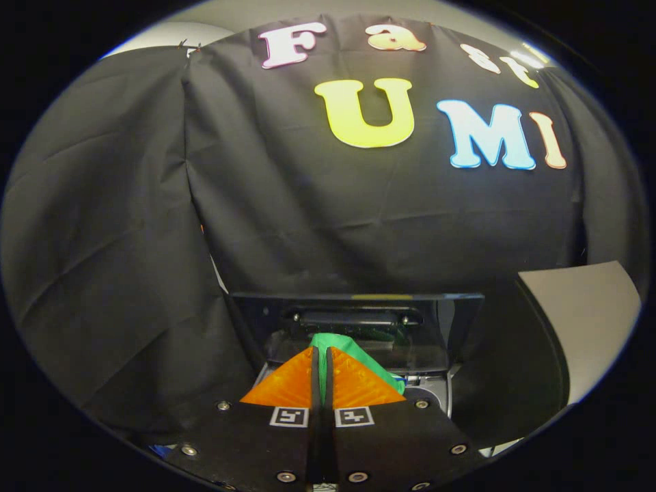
How distant is pixel (x=357, y=113) from pixel (x=439, y=344)? (Unit: mm) Number only.
747
What depth would a depth sensor at the camera report for pixel (x=439, y=344)? (Unit: mm) Number only.
289
Pixel (x=436, y=135) and pixel (x=512, y=298): which is further from the camera?
pixel (x=512, y=298)
How far off is pixel (x=250, y=184) from whoever took this picture? (Unit: mm) Number only.
670
Say whether pixel (x=452, y=248) is located less than 390 mm from the camera that shot this. True or false?
false
Length of the straight line joining pixel (x=193, y=134) and pixel (x=512, y=298)? (Unit: mm) Number only.
1476
Straight-line distance, pixel (x=250, y=184) to pixel (x=452, y=248)? (Unit: mm) Number only.
739
In this picture, how far from the camera is pixel (x=193, y=134)? (Unit: mm) Number only.
567
